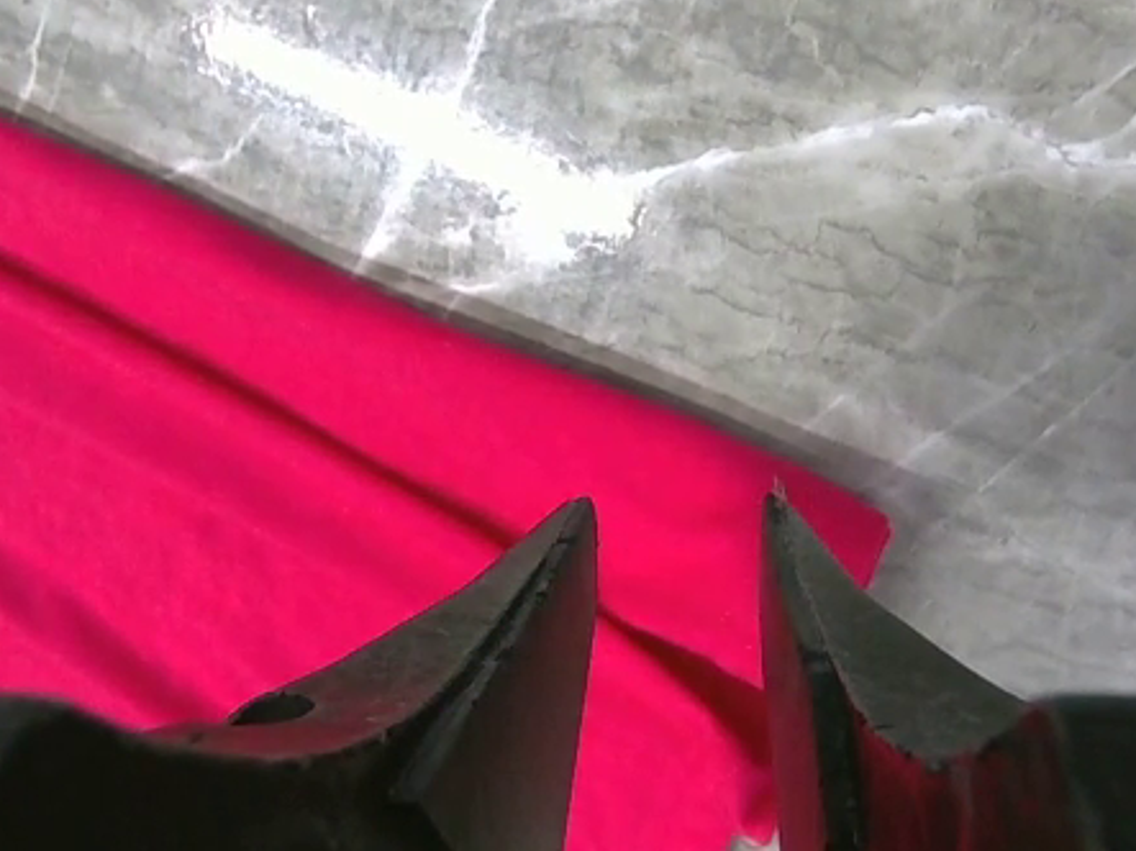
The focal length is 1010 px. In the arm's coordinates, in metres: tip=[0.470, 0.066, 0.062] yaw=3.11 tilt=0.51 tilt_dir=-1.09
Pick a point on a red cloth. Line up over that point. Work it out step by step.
Red cloth: at (180, 462)
Where the gripper would land: (748, 398)
Error right in the image ≈ -0.137 m
Error up in the image ≈ -0.033 m
Image right, in the arm's axes = (cos(yaw), sin(yaw)) = (cos(3.11), sin(3.11)) = (-1.000, 0.032)
Image up, in the arm's axes = (-sin(yaw), cos(yaw)) = (-0.032, -1.000)
Move = error right * image right + error up * image up = -0.137 * (-1.000, 0.032) + (-0.033) * (-0.032, -1.000) = (0.138, 0.029) m
Goal = tip + move = (0.470, 0.066) + (0.138, 0.029) = (0.608, 0.095) m
Length of the move = sqrt(0.138^2 + 0.029^2) = 0.141 m
Lined up already (within 0.02 m)? 0.141 >= 0.02, so no
